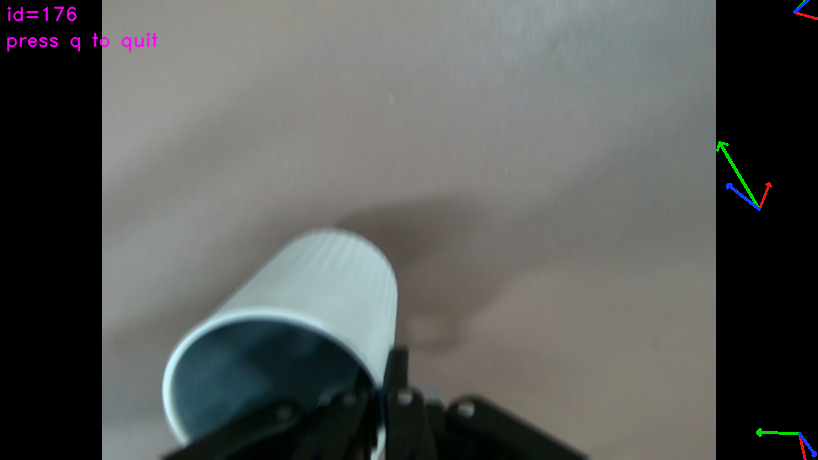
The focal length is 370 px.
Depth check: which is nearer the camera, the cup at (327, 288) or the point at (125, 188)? The cup at (327, 288)
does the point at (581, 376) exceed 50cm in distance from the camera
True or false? False
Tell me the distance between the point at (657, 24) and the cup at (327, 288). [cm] 22.3cm
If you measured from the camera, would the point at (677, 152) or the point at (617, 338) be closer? The point at (677, 152)
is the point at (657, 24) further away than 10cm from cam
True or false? True
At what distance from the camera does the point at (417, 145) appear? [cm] 22.8cm
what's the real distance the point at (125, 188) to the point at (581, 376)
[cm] 33.8cm
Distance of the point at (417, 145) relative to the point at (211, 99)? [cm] 13.2cm
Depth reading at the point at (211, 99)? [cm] 23.0cm
